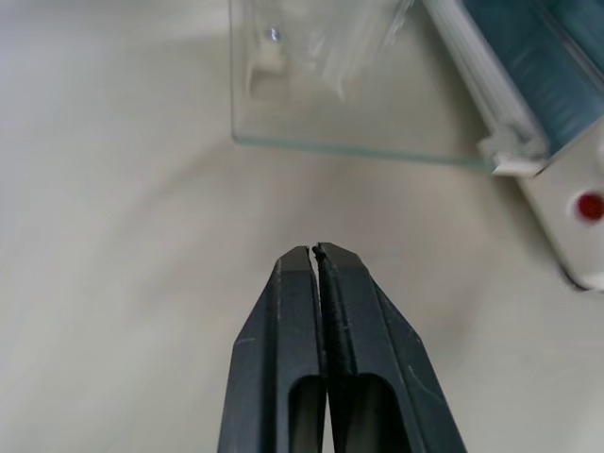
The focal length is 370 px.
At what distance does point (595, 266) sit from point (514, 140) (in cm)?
6.3

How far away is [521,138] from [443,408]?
154 millimetres

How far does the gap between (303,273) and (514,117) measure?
0.498 feet

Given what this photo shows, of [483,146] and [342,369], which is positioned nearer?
[342,369]

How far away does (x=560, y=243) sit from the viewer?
0.513 ft

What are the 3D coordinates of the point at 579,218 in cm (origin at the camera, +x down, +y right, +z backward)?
(-0.3, 11.4, -14.8)

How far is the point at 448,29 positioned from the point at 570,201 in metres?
0.119

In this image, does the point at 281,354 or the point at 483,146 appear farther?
the point at 483,146

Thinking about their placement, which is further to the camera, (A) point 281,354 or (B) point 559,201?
(B) point 559,201

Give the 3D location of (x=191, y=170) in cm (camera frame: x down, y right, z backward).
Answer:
(-2.5, -4.7, -16.7)

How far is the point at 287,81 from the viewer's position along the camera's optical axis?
20.9 centimetres

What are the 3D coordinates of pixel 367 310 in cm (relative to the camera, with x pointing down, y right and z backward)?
(1.5, 1.3, -6.8)

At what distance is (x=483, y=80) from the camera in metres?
0.186

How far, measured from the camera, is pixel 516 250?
180 mm

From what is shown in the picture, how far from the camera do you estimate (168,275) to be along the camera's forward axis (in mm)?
135

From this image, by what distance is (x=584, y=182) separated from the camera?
0.146m

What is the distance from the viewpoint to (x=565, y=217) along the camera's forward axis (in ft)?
0.505

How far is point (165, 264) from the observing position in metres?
0.138

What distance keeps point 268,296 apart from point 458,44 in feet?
0.638

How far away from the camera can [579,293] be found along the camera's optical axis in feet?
0.574
